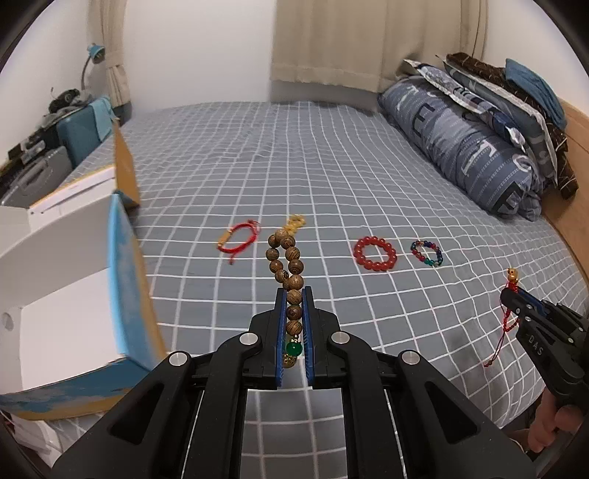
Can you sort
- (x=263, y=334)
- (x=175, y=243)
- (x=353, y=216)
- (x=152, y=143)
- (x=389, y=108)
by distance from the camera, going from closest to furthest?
1. (x=263, y=334)
2. (x=175, y=243)
3. (x=353, y=216)
4. (x=152, y=143)
5. (x=389, y=108)

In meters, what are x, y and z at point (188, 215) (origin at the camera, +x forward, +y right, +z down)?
(0.398, -0.199, -0.049)

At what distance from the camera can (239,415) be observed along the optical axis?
0.04m

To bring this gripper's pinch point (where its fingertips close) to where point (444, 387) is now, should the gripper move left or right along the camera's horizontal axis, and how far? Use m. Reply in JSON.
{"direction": "right", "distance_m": 0.045}

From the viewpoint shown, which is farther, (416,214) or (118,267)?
(416,214)

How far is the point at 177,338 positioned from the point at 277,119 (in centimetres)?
92.6

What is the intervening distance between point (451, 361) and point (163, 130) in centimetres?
117.0

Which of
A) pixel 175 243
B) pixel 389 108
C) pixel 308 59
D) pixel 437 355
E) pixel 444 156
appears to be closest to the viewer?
pixel 437 355

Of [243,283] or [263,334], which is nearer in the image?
[263,334]

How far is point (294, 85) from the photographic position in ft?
3.16

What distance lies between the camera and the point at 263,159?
0.61m

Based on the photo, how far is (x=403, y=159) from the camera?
2.383ft

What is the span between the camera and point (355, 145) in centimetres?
76.7

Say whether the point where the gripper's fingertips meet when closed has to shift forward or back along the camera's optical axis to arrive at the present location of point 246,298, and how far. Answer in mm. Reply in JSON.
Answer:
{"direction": "forward", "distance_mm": 147}

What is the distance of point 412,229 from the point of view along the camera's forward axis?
0.41m

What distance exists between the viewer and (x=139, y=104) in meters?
0.91

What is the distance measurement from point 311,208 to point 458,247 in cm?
31.8

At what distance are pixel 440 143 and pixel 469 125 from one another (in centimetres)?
14.0

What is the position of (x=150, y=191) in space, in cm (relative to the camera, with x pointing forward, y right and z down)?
(46.8, -35.2, -12.5)

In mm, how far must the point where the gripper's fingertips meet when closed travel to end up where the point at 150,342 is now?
157

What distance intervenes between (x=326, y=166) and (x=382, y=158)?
241 millimetres

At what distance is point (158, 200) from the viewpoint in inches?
17.05

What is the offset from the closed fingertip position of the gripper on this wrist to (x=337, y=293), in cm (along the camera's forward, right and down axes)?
(16.2, 6.0, 3.4)

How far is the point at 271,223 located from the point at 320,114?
2.605 ft

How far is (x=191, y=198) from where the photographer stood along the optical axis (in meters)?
0.44

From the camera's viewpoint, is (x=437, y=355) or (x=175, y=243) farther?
(x=175, y=243)

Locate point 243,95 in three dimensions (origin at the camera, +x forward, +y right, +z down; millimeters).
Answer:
(985, -257, -760)
